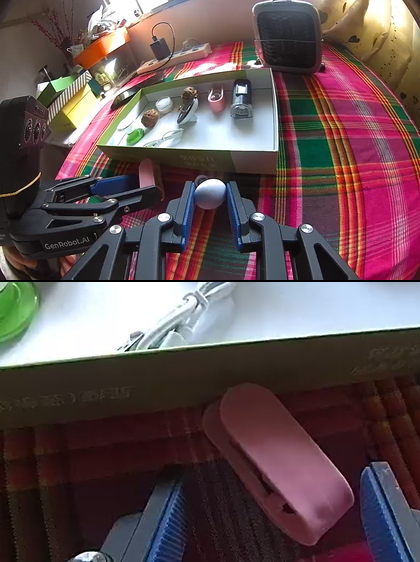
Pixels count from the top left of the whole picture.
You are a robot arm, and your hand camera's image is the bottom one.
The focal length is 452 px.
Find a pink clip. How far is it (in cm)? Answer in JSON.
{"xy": [275, 473], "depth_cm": 11.6}
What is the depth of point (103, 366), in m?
0.105
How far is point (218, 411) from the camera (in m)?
0.122
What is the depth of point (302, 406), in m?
0.153
